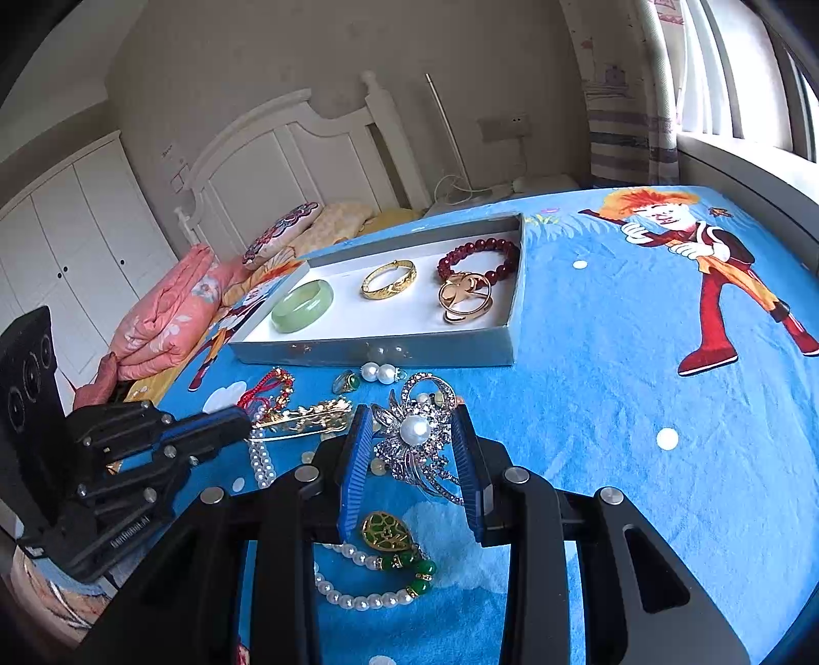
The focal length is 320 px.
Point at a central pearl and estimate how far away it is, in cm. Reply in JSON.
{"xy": [413, 430], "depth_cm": 11.0}
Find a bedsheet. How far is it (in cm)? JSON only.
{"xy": [664, 377], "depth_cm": 13.4}
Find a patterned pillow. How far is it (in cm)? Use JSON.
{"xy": [300, 218], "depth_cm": 102.6}
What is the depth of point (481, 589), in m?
0.10
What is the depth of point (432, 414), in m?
0.12
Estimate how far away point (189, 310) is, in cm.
97.0
